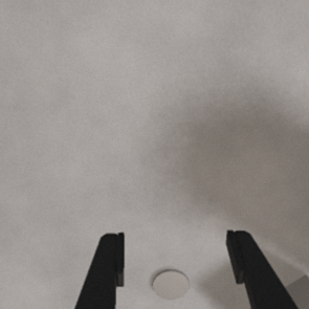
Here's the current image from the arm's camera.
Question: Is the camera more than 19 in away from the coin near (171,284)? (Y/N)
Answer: N

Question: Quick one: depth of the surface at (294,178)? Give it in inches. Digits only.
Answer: 9.5

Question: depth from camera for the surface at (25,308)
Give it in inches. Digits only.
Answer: 10.9

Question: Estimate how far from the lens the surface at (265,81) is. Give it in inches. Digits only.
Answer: 8.6

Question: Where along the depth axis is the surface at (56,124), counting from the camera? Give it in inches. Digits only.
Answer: 8.9

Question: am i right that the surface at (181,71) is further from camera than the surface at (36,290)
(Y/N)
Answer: N

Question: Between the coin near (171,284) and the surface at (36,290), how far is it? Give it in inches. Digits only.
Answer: 2.9

